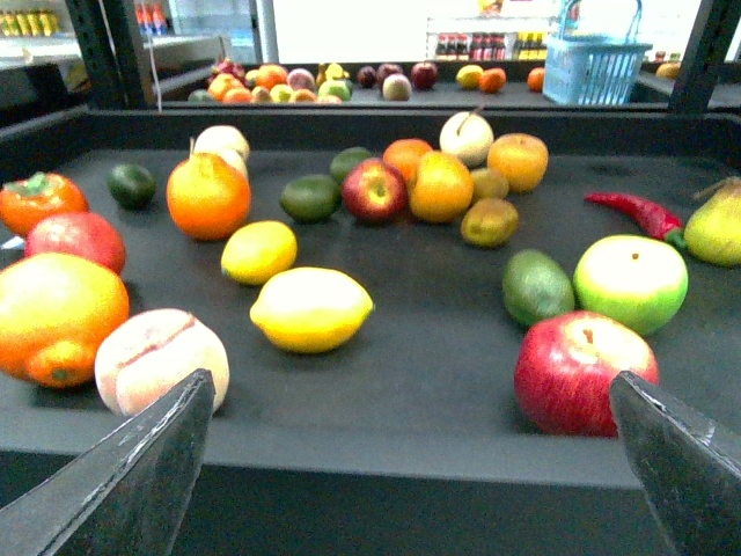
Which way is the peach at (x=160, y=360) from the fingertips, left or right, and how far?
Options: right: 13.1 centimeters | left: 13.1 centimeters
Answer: left: 13.1 centimeters
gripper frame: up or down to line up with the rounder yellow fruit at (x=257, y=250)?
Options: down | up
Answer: down
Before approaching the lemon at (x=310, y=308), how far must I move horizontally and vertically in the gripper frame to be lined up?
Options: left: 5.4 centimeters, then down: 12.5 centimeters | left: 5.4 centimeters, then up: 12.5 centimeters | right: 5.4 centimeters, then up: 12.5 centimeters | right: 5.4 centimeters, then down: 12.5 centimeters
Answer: left: 5.4 centimeters, then down: 12.5 centimeters
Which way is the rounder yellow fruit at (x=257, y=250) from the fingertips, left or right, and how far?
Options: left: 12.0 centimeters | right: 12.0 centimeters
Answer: left: 12.0 centimeters
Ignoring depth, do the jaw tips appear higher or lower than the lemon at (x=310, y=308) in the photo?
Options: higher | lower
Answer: lower
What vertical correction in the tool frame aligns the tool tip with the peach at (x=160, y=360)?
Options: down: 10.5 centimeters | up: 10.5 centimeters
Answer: down: 10.5 centimeters
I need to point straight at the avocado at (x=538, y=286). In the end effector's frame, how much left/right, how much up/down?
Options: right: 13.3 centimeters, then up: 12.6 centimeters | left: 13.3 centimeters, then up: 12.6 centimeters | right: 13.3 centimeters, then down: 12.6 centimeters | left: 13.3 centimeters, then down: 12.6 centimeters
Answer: right: 13.3 centimeters, then down: 12.6 centimeters
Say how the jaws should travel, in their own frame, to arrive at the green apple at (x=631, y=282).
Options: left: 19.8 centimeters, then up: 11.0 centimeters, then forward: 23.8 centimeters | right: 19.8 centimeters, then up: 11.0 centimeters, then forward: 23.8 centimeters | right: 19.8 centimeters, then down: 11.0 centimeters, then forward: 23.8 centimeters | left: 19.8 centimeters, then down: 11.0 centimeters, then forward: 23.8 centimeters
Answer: right: 19.8 centimeters, then down: 11.0 centimeters, then forward: 23.8 centimeters
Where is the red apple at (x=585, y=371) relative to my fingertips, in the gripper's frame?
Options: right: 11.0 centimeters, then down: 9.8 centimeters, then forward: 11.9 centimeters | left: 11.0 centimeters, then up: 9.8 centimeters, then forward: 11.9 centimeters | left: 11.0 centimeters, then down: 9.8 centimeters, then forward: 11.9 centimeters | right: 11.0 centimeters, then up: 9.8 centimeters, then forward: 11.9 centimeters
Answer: right: 11.0 centimeters, then down: 9.8 centimeters, then forward: 11.9 centimeters
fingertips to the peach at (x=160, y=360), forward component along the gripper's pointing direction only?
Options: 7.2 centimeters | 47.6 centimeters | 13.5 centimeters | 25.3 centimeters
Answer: 13.5 centimeters
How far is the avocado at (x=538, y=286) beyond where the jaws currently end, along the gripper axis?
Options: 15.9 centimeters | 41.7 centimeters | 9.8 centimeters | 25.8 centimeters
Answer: 25.8 centimeters
